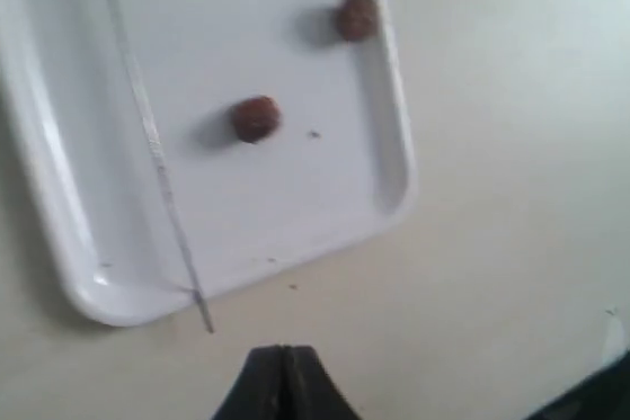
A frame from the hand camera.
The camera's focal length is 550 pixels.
Operator: If grasping right here misses the metal skewer at (132, 63), should the retry be further to the left or right in the camera view?
Robot: left
Operator: If the metal skewer at (132, 63) were moved to the opposite side of the gripper, would it then be to the right of the gripper from the camera's view?
Robot: yes
